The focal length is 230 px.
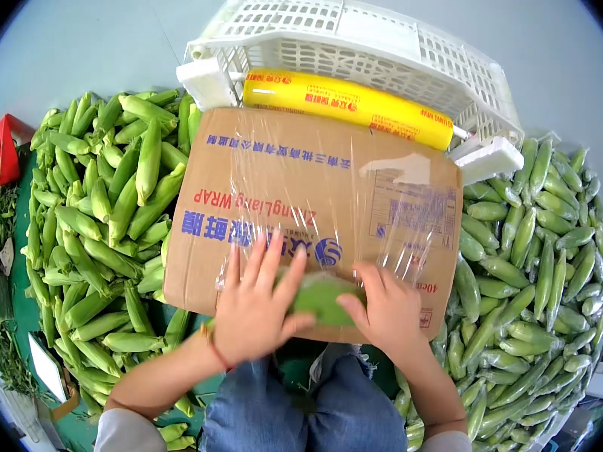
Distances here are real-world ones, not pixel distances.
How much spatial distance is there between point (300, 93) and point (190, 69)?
0.199 metres

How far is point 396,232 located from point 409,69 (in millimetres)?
313

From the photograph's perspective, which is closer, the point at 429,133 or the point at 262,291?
the point at 262,291

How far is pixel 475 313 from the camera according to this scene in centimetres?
48.5

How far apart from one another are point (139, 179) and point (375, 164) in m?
0.508

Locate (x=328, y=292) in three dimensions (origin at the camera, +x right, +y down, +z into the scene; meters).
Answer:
(0.034, 0.084, 0.287)

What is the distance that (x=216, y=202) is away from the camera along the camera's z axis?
0.331 m

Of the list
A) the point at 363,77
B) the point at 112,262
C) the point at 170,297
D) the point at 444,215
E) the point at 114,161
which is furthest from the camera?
the point at 114,161

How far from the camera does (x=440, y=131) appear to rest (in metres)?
0.370

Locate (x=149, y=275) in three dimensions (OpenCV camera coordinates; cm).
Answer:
(-41.9, 13.6, 53.0)

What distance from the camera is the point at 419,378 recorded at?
9.22 inches

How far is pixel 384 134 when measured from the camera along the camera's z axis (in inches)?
14.55

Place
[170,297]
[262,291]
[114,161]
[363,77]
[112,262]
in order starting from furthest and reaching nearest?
[114,161]
[112,262]
[363,77]
[170,297]
[262,291]

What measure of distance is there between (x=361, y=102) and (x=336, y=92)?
0.048m

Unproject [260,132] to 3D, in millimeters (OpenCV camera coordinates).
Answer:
(-66, -150, 348)

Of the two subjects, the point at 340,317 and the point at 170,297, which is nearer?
the point at 340,317

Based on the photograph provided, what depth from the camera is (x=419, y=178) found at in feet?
1.170

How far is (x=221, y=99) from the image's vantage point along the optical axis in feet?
1.085

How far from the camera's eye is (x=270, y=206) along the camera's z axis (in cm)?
33.7

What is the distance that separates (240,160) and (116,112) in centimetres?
55.0

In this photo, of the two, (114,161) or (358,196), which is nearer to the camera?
(358,196)

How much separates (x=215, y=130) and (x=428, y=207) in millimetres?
380

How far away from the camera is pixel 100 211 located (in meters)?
0.374
